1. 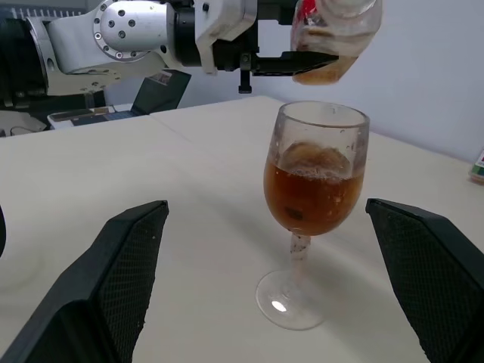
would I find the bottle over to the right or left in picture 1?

right

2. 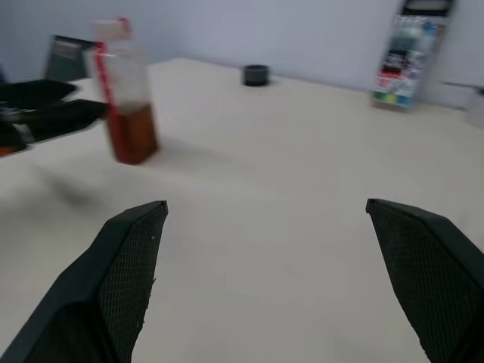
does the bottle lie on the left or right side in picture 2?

left

